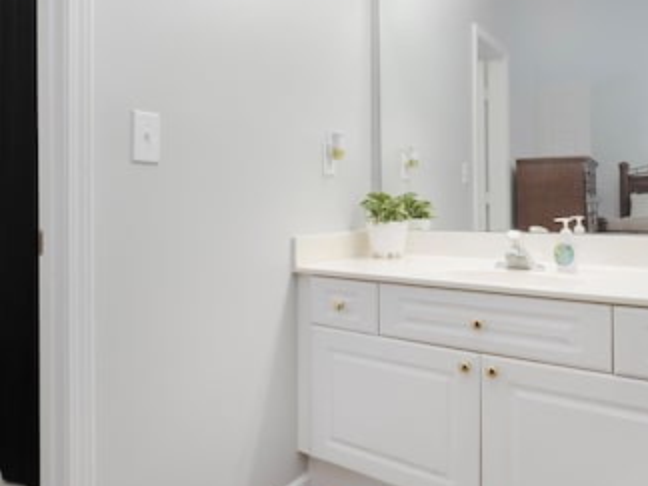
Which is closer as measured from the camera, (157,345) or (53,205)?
(53,205)

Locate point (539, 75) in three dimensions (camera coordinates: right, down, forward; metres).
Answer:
(0.72, -0.57, 1.84)

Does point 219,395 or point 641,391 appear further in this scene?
point 219,395

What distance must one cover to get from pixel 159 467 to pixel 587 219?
146cm

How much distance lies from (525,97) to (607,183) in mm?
390

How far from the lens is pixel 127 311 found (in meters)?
1.20

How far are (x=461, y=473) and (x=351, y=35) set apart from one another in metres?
1.50

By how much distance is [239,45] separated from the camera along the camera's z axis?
4.85ft

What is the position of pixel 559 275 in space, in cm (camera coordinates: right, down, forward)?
(68, 9, 163)

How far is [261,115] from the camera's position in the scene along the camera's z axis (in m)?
1.57

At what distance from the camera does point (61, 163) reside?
106 centimetres

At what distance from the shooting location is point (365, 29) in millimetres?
2075

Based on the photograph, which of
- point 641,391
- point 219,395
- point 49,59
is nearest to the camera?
point 49,59

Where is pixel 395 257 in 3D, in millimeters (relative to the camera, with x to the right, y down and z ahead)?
(245, 43, 1947)

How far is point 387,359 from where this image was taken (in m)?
1.58

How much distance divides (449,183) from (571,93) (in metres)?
0.49

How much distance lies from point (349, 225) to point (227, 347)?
73 centimetres

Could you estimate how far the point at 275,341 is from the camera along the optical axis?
1.67 m

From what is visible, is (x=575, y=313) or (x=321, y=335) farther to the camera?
(x=321, y=335)

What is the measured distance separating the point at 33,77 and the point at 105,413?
119 cm

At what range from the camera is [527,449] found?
54.6 inches

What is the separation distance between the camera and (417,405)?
5.04 ft

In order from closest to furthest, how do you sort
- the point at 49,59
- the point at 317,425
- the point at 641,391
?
the point at 49,59, the point at 641,391, the point at 317,425
